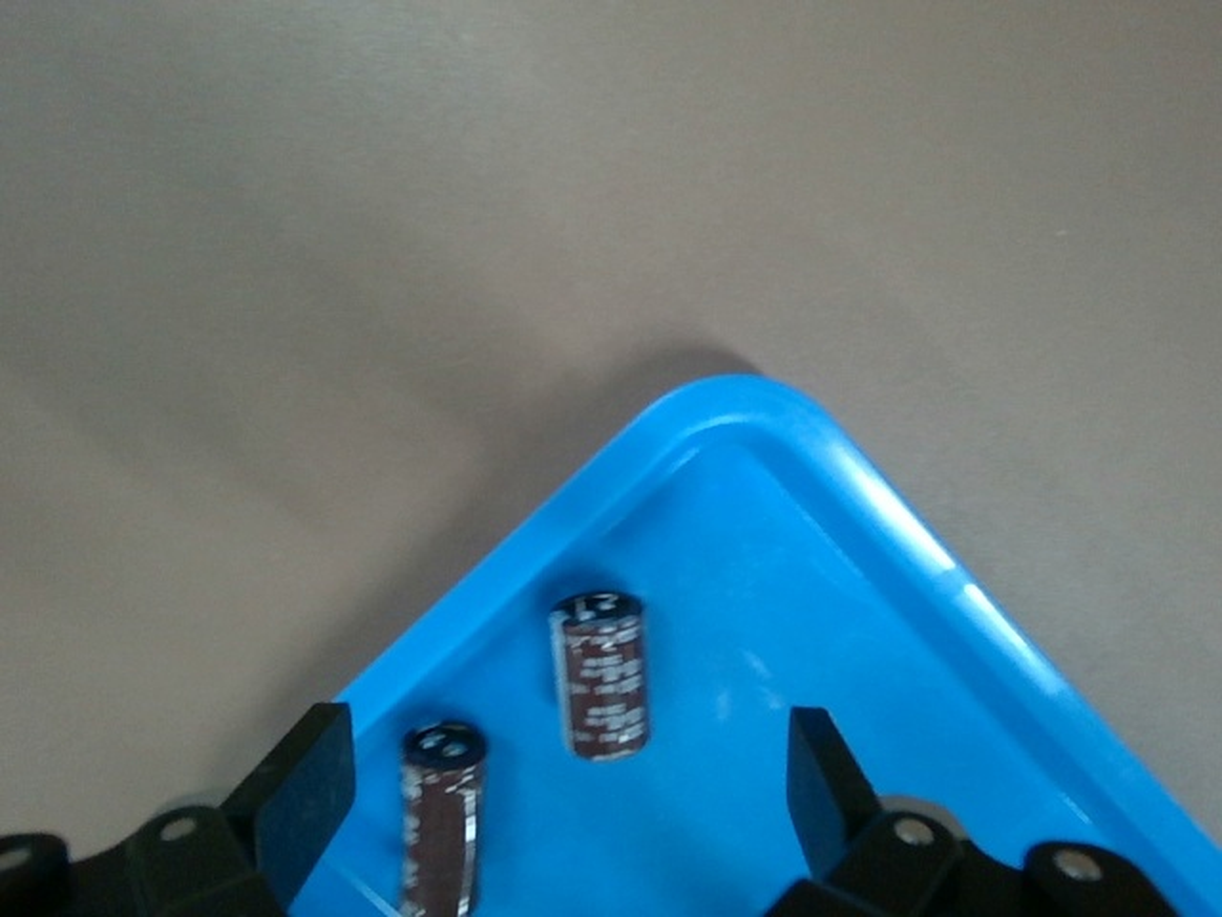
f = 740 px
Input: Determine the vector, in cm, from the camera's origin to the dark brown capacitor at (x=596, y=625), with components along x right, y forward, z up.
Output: (-0.6, 22.2, -4.8)
